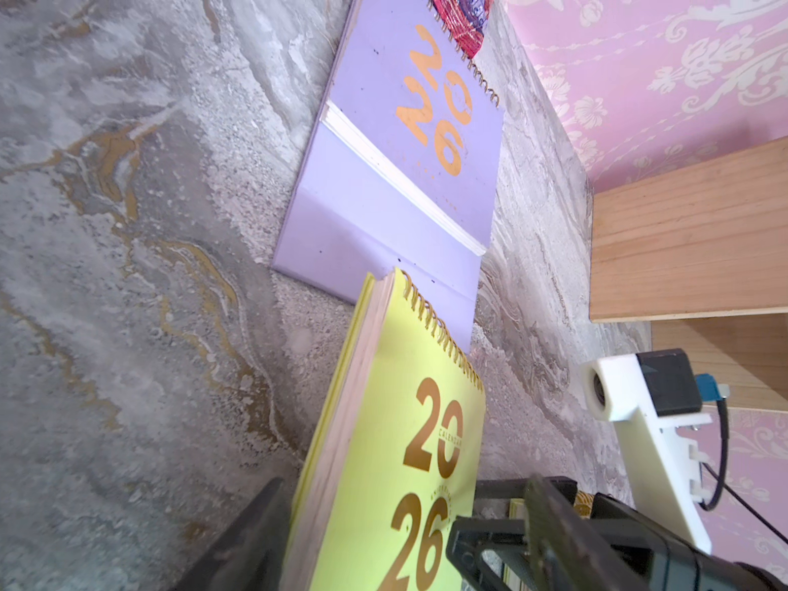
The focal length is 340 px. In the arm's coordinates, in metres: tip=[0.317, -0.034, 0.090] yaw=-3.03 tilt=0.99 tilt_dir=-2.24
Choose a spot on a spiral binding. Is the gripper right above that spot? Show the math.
Spiral binding: at (479, 77)
Going straight down, the gripper lands at: (367, 477)
Offset right in the image ≈ 0.151 m
Offset up in the image ≈ 0.254 m
Image right, in the arm's axes = (cos(yaw), sin(yaw)) = (cos(-3.03), sin(-3.03)) = (-0.994, -0.111)
Image up, in the arm's axes = (-sin(yaw), cos(yaw)) = (0.111, -0.994)
Move = offset right · image right + offset up · image up = 0.151 · (-0.994, -0.111) + 0.254 · (0.111, -0.994) = (-0.122, -0.269) m
Target = tip + move = (0.317, -0.034) + (-0.122, -0.269) = (0.195, -0.303) m
Distance to move = √((-0.122)² + (-0.269)²) = 0.295 m
Lined up (within 0.02 m)? 0.295 ≥ 0.02, so no
